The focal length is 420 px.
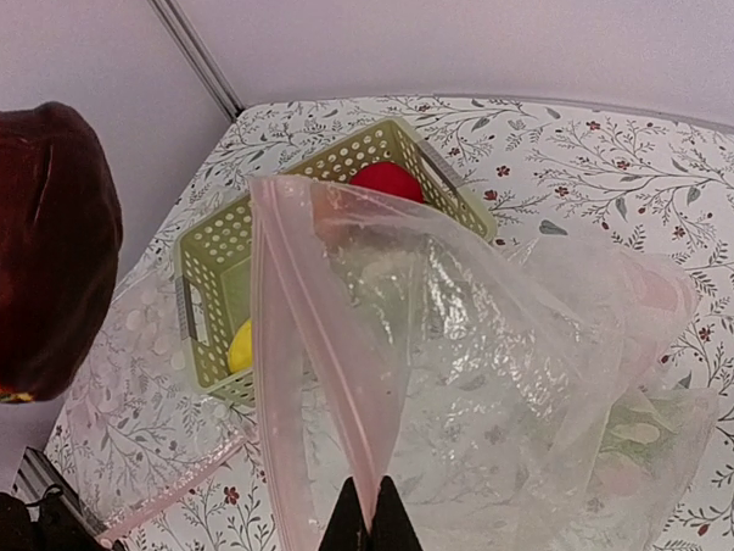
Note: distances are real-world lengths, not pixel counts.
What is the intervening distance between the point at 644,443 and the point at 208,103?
2.786 feet

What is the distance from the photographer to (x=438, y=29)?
49.3cm

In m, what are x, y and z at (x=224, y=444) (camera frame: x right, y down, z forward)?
(-0.144, 0.171, 0.381)

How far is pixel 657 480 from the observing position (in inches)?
9.59

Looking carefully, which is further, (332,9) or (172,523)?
(332,9)

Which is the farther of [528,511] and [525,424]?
[525,424]

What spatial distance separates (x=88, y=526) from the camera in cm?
36.7

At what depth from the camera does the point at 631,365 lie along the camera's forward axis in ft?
0.977

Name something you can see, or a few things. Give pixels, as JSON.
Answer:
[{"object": "large clear thin-plastic zip-top bag", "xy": [496, 354]}, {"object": "pale pink zipper strip", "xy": [328, 367]}]

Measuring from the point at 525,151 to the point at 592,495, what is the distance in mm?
377

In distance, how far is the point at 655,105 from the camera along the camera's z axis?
0.438 meters

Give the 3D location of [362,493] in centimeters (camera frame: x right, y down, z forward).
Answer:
(-0.1, 4.6, 8.0)

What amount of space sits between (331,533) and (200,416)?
0.398m

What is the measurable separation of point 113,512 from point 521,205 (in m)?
0.589

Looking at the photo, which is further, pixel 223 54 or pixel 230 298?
pixel 223 54

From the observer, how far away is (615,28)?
383mm

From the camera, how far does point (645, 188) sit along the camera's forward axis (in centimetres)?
38.2

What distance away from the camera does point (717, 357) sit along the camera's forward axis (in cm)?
27.3
